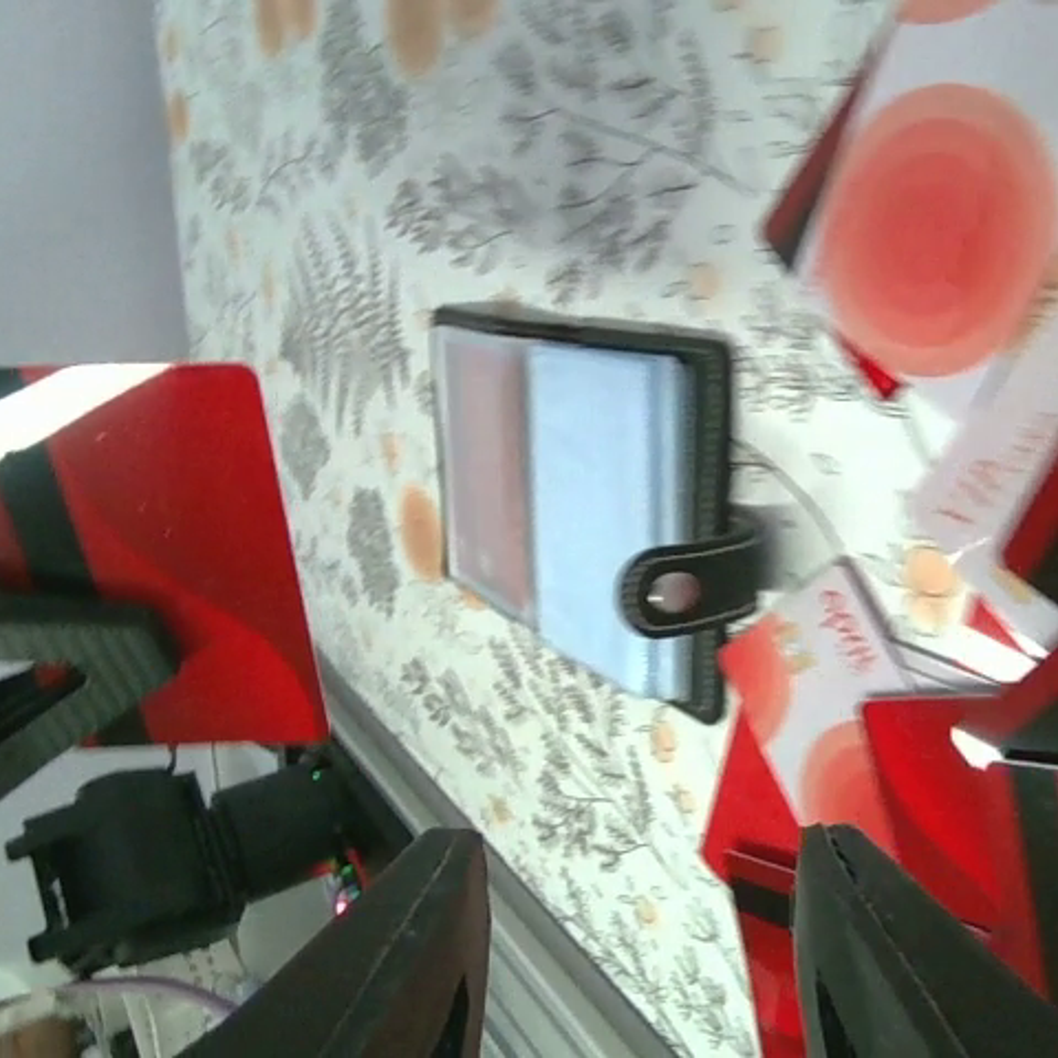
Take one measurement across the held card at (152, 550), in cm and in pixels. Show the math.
Physical span ≈ 5.2 cm
Edges: (17, 578), (287, 523)
Span in the image = √((287 − 17)² + (578 − 523)²) = 276 px
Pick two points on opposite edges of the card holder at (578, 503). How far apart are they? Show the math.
Physical span ≈ 10.4 cm
Edges: (600, 320), (600, 675)
Span in the image = 675 − 320 = 355 px
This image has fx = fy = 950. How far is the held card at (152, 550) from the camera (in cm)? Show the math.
Depth = focal length × physical span / span in the image = 950 × 5.2 / 276 = 17.9 cm
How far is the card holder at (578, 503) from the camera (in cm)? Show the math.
Depth = focal length × physical span / span in the image = 950 × 10.4 / 355 = 27.8 cm
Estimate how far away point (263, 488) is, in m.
0.170
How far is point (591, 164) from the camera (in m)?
0.262
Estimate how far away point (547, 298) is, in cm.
29.2
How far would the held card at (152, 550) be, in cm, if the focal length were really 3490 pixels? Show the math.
Depth = focal length × physical span / span in the image = 3490 × 5.2 / 276 = 65.8 cm
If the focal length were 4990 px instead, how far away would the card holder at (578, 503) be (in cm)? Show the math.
Depth = focal length × physical span / span in the image = 4990 × 10.4 / 355 = 146.2 cm
